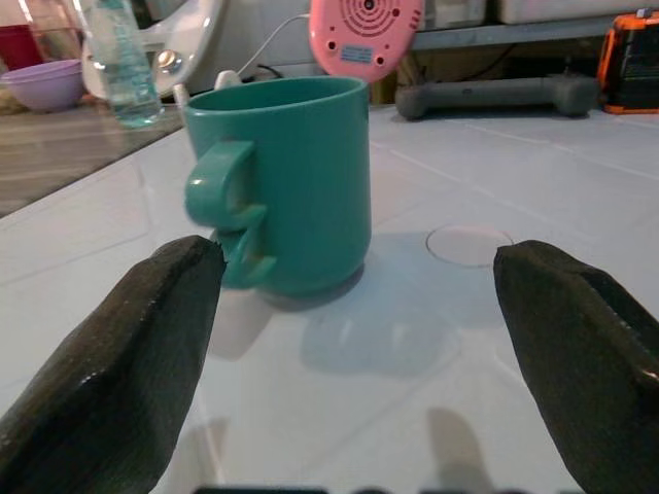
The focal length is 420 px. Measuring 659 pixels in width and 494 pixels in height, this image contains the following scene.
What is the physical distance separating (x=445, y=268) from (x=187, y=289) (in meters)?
0.162

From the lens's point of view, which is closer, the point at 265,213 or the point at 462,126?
the point at 265,213

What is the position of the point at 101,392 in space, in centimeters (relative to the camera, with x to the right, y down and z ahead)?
(-3.0, 2.0, 5.5)

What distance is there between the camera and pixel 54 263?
263mm

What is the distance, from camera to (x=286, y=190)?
0.505 ft

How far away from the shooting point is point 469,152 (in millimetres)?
355

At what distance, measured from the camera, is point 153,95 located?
0.584m

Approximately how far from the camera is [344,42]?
1.559 feet

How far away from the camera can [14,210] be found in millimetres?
354

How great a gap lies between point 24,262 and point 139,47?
400 mm

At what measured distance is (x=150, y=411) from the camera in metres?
0.065

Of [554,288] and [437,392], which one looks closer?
[554,288]

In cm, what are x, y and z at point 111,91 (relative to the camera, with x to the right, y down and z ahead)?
(-29.3, -20.1, 55.2)

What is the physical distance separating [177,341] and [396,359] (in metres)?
0.110

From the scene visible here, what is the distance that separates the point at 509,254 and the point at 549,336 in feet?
0.072

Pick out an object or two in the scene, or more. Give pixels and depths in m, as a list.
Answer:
- mug (283, 185): 0.153 m

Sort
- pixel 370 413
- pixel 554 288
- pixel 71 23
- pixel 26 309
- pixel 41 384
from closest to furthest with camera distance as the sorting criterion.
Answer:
pixel 41 384 → pixel 554 288 → pixel 370 413 → pixel 26 309 → pixel 71 23

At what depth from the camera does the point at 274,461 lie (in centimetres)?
13.4
